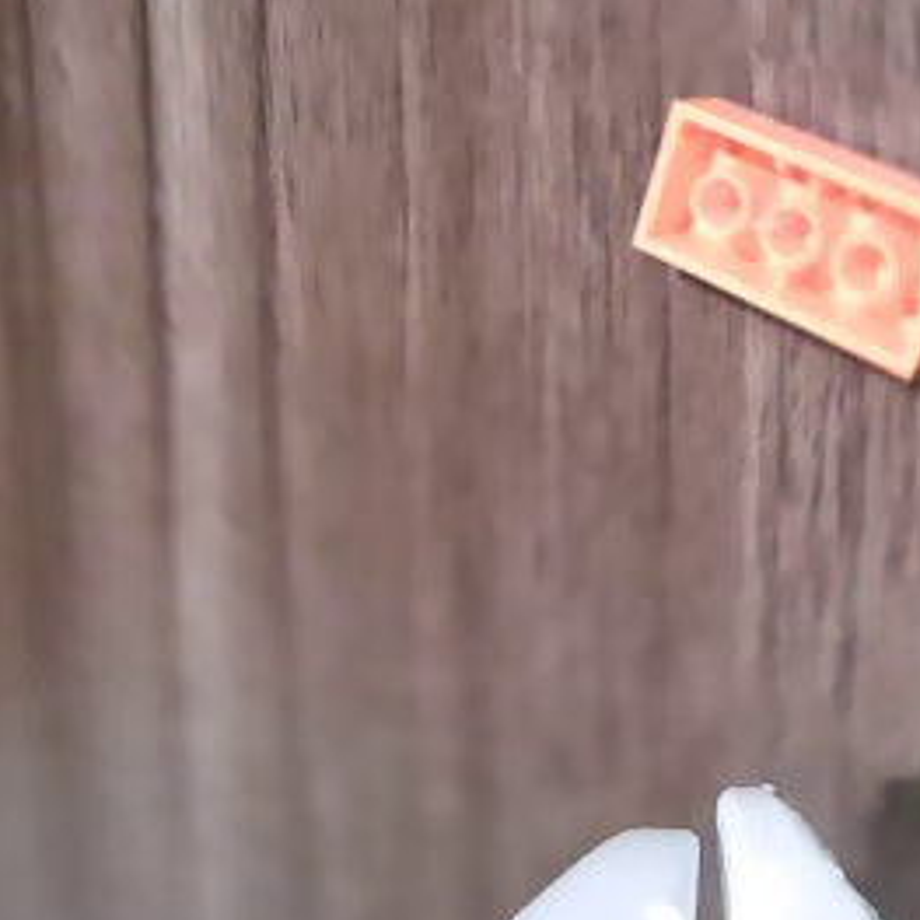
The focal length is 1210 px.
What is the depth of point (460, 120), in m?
0.167
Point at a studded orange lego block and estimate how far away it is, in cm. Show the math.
Position in the image: (813, 236)
Endpoints: (774, 317), (843, 149)
Apparent span = sqrt((843 - 774)**2 + (317 - 149)**2) = 182 px
Actual span ~ 1.9 cm
Depth = focal length * actual span / apparent span = 1210 * 1.9 / 182 = 12.6 cm
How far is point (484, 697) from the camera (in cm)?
18.5
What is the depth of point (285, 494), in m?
0.202
